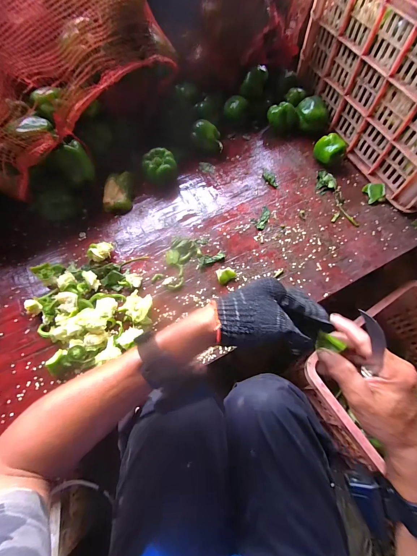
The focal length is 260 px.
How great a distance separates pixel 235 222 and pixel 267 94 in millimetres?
368

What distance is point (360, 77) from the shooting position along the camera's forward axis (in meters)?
0.55

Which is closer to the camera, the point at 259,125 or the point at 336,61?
the point at 336,61

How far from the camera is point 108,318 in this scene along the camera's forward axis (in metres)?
0.47

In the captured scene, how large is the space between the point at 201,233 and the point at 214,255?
6.1 cm

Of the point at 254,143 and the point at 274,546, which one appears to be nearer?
the point at 274,546

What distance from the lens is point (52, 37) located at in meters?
0.43

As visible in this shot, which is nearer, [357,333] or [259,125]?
[357,333]

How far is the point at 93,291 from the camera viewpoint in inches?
19.75

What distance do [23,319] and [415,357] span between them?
931 millimetres

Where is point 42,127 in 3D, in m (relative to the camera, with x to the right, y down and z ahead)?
(-0.299, -0.270, 0.470)

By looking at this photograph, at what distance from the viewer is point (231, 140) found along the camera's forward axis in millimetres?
667

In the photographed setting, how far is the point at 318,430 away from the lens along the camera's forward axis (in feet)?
1.33

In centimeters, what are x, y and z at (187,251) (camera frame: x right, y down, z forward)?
(-4.4, -5.4, 53.9)

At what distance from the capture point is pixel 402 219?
1.881ft

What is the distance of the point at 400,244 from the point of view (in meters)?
0.55

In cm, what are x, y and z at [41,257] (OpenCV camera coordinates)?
(-34.8, -4.3, 54.5)

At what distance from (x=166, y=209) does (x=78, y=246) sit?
20.1cm

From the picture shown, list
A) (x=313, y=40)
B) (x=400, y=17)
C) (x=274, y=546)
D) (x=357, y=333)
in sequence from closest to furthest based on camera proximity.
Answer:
(x=357, y=333) → (x=274, y=546) → (x=400, y=17) → (x=313, y=40)

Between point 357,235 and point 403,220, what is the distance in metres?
0.12

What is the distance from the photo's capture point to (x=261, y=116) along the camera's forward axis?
0.69 meters

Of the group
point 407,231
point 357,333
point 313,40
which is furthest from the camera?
point 313,40

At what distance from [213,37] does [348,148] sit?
396 mm
